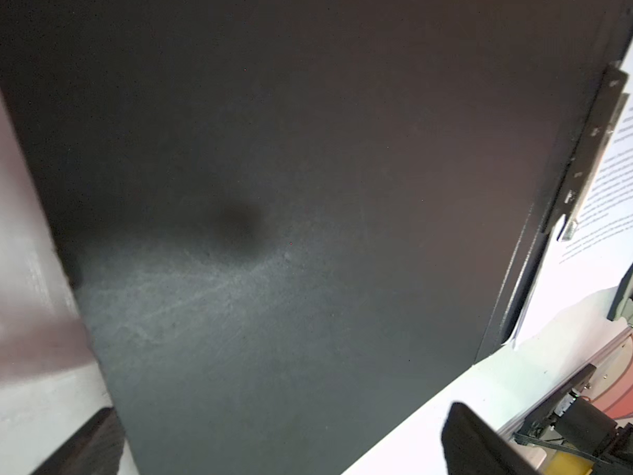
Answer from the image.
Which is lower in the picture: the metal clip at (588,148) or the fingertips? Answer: The fingertips are lower in the picture.
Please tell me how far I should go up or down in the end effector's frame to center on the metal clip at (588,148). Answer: I'd say 36 mm up.
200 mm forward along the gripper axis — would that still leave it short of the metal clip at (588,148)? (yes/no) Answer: No
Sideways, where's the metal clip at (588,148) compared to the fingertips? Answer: Just about 184 mm to the right.
